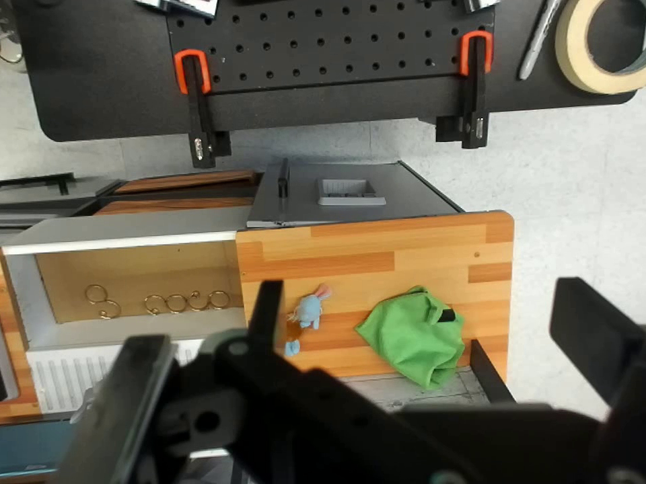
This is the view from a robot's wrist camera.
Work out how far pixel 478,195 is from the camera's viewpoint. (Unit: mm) 1237 mm
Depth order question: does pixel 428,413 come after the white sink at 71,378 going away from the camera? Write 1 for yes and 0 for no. 0
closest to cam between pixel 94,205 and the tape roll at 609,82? The tape roll at 609,82
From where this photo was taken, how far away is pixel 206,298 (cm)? 86.5 cm
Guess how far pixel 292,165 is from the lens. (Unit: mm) 1201 mm
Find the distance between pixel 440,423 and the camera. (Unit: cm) 9.1 cm
